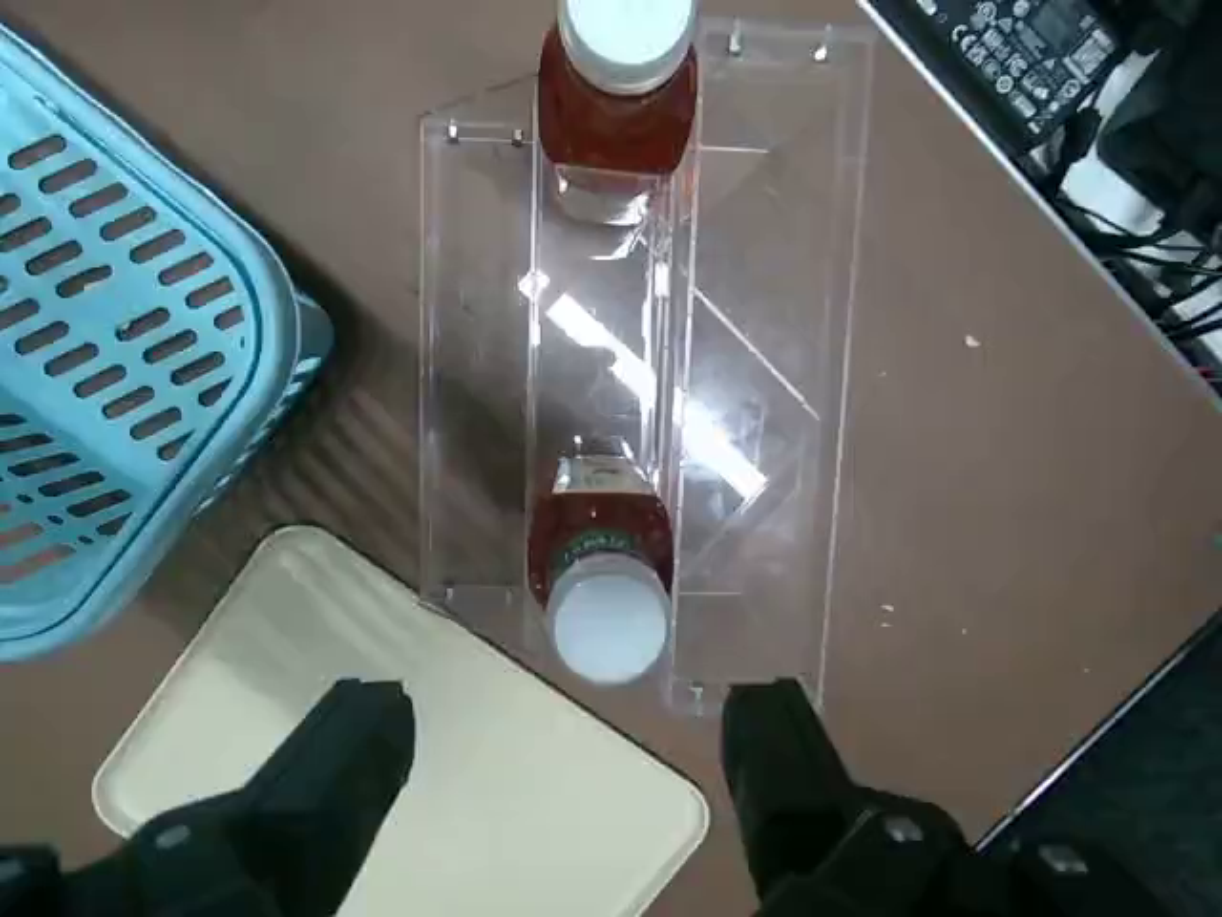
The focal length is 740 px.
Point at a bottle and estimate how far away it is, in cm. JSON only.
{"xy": [600, 545], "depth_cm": 26.6}
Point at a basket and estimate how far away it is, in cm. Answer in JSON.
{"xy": [159, 335], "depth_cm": 48.0}
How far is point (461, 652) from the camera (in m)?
0.522
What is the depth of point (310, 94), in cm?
46.8
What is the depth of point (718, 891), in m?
0.560
